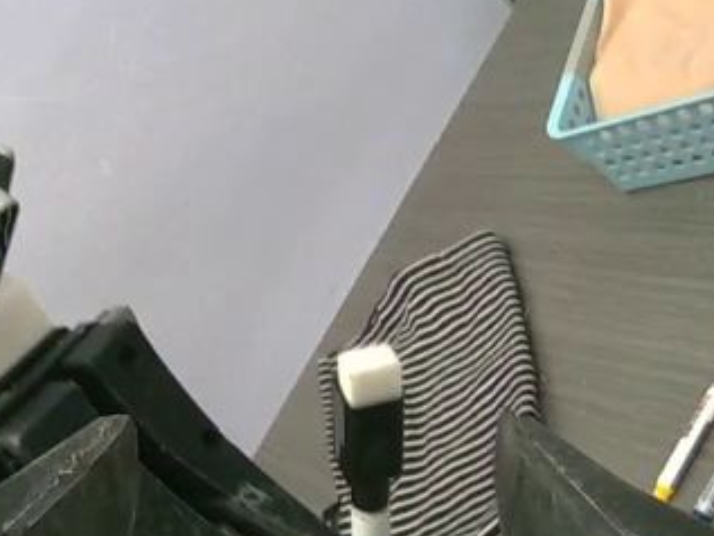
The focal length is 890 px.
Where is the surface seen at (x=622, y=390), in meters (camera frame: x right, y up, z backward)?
(0.173, -0.081, -0.579)

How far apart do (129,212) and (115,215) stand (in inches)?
0.51

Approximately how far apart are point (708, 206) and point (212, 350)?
1.580 ft

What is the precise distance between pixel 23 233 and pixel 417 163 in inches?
16.71

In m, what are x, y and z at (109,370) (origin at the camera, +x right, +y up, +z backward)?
(-0.063, -0.026, -0.219)

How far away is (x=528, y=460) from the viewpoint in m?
0.125

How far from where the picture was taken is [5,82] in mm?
751

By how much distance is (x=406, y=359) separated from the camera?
729 mm

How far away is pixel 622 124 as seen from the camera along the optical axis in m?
0.605

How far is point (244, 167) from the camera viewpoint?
34.44 inches

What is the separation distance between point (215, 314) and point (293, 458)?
17.1 cm

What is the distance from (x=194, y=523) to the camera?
0.214m

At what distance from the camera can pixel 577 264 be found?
676 mm

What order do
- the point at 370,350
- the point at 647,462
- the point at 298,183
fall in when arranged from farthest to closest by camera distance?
the point at 298,183
the point at 647,462
the point at 370,350

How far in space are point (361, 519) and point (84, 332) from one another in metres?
0.093

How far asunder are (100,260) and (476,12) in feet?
1.628

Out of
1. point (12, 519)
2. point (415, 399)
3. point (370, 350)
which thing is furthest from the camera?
point (415, 399)

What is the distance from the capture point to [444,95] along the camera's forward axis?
98.9 cm

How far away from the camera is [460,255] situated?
0.742 m

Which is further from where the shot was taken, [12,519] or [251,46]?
[251,46]

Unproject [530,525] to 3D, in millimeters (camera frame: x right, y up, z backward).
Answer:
(24, -36, -123)

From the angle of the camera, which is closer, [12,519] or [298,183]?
[12,519]

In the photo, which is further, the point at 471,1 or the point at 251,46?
the point at 471,1
